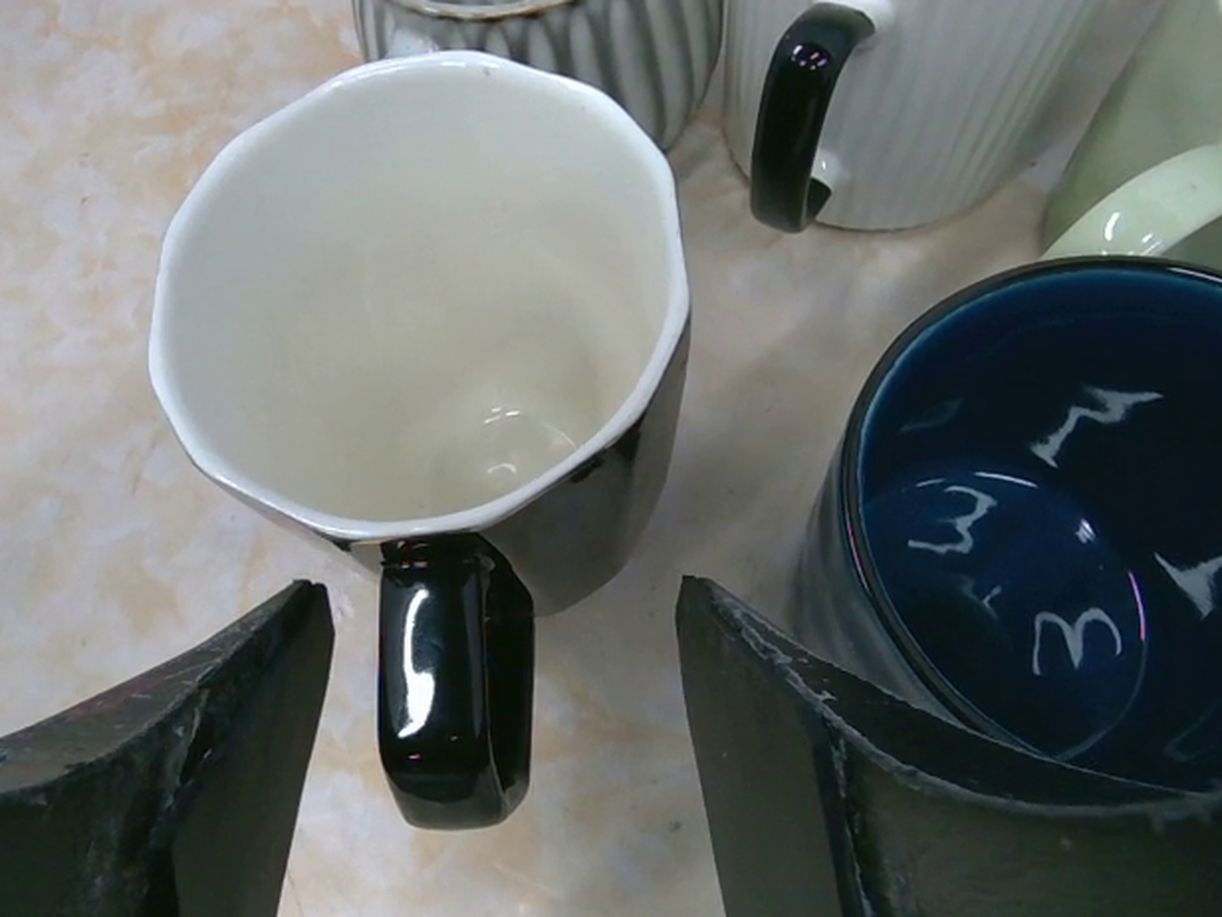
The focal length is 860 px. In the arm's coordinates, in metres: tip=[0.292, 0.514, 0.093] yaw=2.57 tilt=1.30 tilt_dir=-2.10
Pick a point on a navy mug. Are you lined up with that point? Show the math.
Navy mug: at (1084, 564)
Spot straight below the gripper: (503, 600)
Gap right in the image ~ 0.126 m
Gap up in the image ~ 0.020 m
Image right, in the arm's axes = (cos(yaw), sin(yaw)) = (cos(2.57), sin(2.57)) = (-0.841, 0.541)
Image up, in the arm's axes = (-sin(yaw), cos(yaw)) = (-0.541, -0.841)
Move = gap right * image right + gap up * image up = 0.126 * (-0.841, 0.541) + 0.020 * (-0.541, -0.841) = (-0.117, 0.051) m
New position = tip + move = (0.292, 0.514) + (-0.117, 0.051) = (0.175, 0.565) m
Distance to move = sqrt((-0.117)**2 + 0.051**2) = 0.128 m
Lined up (within 0.02 m)? 0.128 >= 0.02, so no
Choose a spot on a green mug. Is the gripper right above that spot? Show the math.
Green mug: at (1217, 169)
Spot straight below the gripper: (503, 600)
Gap right in the image ~ 0.131 m
Gap up in the image ~ 0.071 m
Image right, in the arm's axes = (cos(yaw), sin(yaw)) = (cos(2.57), sin(2.57)) = (-0.841, 0.541)
Image up, in the arm's axes = (-sin(yaw), cos(yaw)) = (-0.541, -0.841)
Move = gap right * image right + gap up * image up = 0.131 * (-0.841, 0.541) + 0.071 * (-0.541, -0.841) = (-0.149, 0.011) m
New position = tip + move = (0.292, 0.514) + (-0.149, 0.011) = (0.143, 0.525) m
Distance to move = sqrt((-0.149)**2 + 0.011**2) = 0.149 m
Lined up (within 0.02 m)? 0.149 >= 0.02, so no
